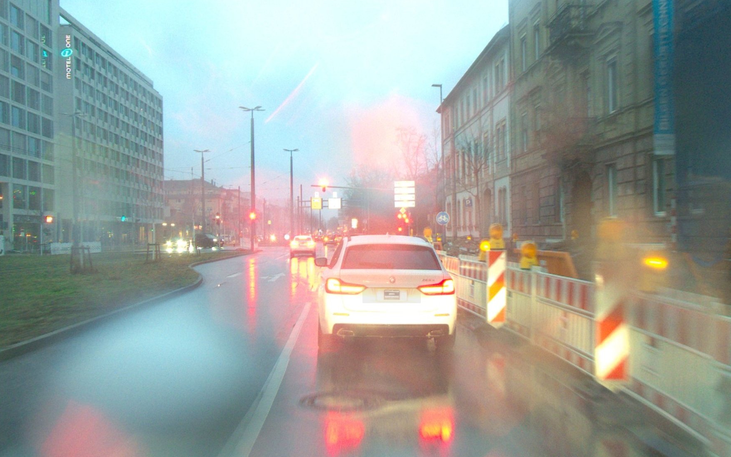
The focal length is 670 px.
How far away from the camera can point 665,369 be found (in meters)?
5.55

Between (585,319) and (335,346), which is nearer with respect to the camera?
(585,319)

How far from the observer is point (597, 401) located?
5.85m

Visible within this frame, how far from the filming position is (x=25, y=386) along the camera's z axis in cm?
718

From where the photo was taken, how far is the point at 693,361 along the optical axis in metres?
4.91

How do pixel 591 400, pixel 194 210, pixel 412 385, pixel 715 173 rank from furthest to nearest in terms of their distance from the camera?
pixel 194 210 → pixel 715 173 → pixel 412 385 → pixel 591 400

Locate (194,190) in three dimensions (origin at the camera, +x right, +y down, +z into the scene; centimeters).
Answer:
(-1203, -258, 4726)

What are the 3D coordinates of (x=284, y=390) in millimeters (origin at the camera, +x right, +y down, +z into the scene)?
(-911, 1741, 7528)

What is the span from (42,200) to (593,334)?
58.9 metres

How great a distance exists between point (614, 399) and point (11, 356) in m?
6.83

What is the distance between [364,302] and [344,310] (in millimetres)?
242

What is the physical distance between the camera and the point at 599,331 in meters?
5.94

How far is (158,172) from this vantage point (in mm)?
37069

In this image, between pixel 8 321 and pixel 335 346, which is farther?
pixel 8 321

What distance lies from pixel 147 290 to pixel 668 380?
13807 millimetres

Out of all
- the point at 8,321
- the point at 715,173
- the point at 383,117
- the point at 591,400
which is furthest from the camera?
the point at 383,117

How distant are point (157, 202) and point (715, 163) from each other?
1161 inches

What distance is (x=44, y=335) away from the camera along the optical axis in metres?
9.46

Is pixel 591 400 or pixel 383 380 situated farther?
pixel 383 380

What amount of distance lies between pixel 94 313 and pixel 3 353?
14.2 ft

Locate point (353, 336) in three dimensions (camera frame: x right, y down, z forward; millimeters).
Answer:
(-131, 1183, 7682)

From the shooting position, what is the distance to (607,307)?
593 cm

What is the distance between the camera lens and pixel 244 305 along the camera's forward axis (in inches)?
294
